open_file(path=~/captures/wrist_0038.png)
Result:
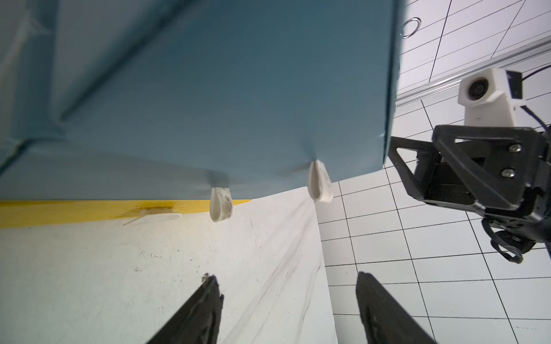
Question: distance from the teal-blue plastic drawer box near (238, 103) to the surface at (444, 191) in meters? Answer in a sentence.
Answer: The teal-blue plastic drawer box near (238, 103) and the surface at (444, 191) are 0.219 meters apart.

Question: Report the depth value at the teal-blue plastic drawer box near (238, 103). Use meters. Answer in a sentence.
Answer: Relative to the camera, the teal-blue plastic drawer box near (238, 103) sits at a depth of 0.049 meters.

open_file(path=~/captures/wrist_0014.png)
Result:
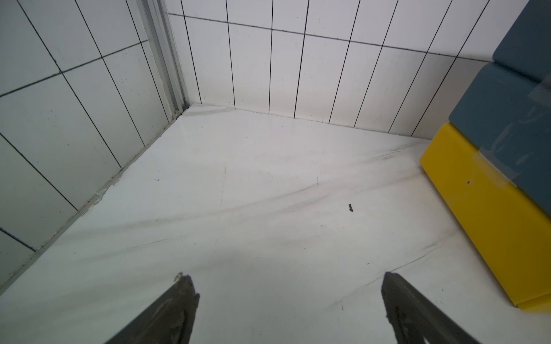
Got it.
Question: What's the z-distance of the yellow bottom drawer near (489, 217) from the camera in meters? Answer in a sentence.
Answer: The range from the camera to the yellow bottom drawer near (489, 217) is 0.209 meters.

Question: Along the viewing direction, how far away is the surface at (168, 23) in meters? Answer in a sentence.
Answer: The range from the camera to the surface at (168, 23) is 0.337 meters.

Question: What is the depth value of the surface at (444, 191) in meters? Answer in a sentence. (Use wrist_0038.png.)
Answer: Looking through the camera, the surface at (444, 191) is about 0.186 meters away.

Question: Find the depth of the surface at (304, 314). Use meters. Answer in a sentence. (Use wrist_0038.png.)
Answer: The distance between the lens and the surface at (304, 314) is 0.456 meters.

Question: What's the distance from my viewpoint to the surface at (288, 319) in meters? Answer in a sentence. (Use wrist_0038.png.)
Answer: From the lens, the surface at (288, 319) is about 0.390 meters away.

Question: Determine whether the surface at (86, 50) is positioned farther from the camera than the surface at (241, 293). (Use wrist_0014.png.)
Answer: yep

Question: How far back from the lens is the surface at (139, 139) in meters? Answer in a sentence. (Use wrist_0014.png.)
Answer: The depth at the surface at (139, 139) is 0.337 meters.

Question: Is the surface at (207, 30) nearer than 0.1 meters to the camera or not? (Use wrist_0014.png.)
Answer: nope

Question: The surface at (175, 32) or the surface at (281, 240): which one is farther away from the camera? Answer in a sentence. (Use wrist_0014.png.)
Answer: Comparing the surface at (281, 240) and the surface at (175, 32), the more distant object is the surface at (175, 32).

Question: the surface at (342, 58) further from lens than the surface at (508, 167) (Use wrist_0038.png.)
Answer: nope

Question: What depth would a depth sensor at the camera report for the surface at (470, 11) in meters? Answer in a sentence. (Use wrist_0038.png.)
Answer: The picture puts the surface at (470, 11) at a depth of 0.443 meters.

